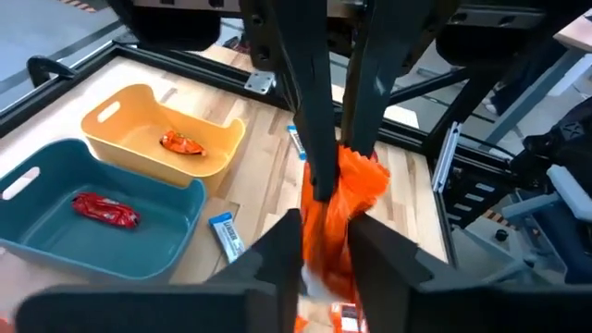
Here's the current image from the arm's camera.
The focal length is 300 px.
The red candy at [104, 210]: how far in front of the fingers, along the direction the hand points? Roughly 248 mm ahead of the tips.
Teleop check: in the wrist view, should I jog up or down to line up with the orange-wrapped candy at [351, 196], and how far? Around 13 mm up, I think.
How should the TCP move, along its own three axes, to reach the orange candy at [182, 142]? The fingertips will meet the orange candy at [182, 142] after a gripper-frame move of 203 mm to the left, 72 mm down and 381 mm forward.
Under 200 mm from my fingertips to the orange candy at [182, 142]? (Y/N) N
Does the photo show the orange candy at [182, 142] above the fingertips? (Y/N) Y.
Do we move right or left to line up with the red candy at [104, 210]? Left!
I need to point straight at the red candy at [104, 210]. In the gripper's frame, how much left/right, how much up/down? To line the gripper up with the red candy at [104, 210] in its own frame, it should move 263 mm to the left and 127 mm down.
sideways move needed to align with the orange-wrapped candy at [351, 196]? Roughly 7 mm to the right for the orange-wrapped candy at [351, 196].
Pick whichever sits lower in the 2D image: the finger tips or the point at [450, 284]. In the 2D image, the point at [450, 284] appears lower than the finger tips.
